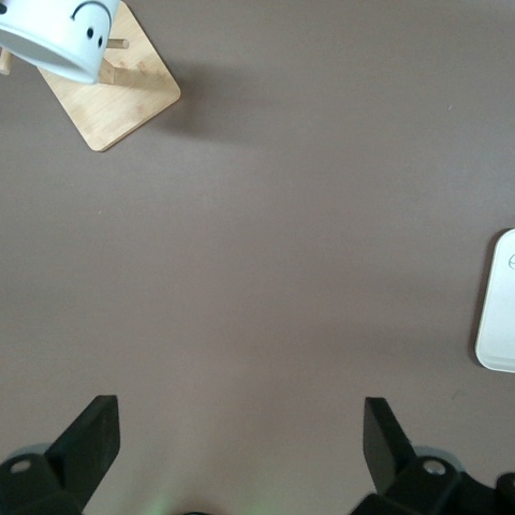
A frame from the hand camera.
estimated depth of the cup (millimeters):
335
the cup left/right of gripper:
left
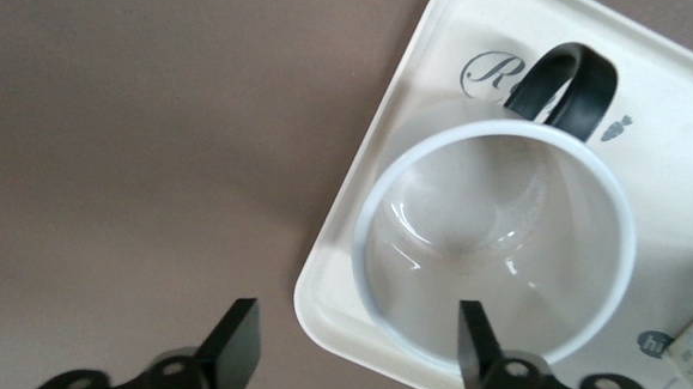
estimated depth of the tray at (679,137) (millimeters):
230
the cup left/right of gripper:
right
